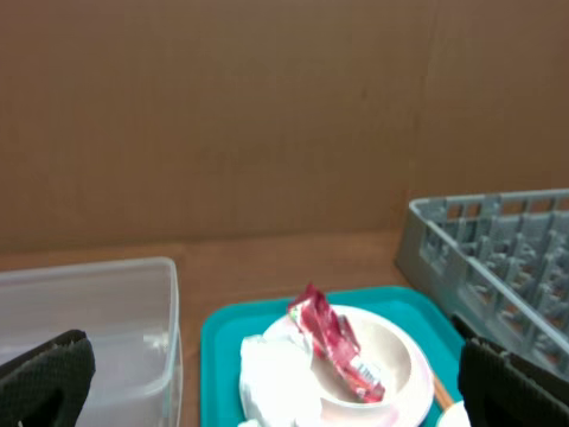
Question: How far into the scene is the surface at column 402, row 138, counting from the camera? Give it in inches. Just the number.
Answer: 26.0

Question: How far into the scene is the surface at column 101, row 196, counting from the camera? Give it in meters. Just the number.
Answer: 0.624

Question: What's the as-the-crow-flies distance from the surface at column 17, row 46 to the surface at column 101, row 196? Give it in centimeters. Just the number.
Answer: 23.6

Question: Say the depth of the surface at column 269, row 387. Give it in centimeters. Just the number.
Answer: 34.8

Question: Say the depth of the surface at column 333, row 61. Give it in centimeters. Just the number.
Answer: 58.6

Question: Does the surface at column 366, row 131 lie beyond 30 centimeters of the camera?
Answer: yes

